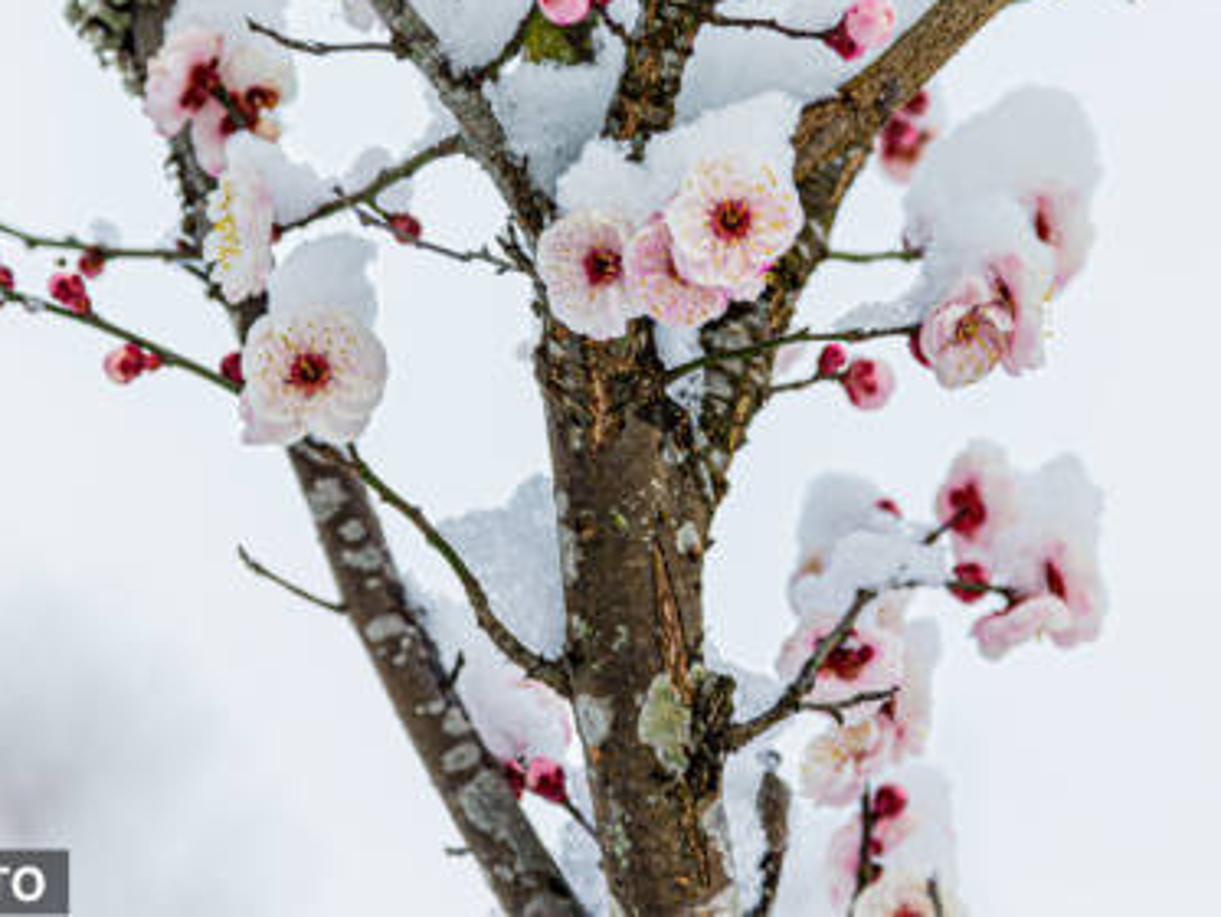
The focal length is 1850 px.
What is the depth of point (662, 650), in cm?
32.1
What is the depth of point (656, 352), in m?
0.33
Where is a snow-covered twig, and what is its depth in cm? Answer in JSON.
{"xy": [47, 309], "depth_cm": 36.1}
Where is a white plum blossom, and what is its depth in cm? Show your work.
Location: (315, 348)
Opposite edges: (296, 440), (338, 237)
Size in pixels = √((338 - 296)² + (440 - 237)²) = 207 px
True size ≈ 3.7 cm
Depth = focal length × true size / size in pixels = 1850 × 3.7 / 207 = 33.1 cm
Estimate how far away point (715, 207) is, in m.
0.29
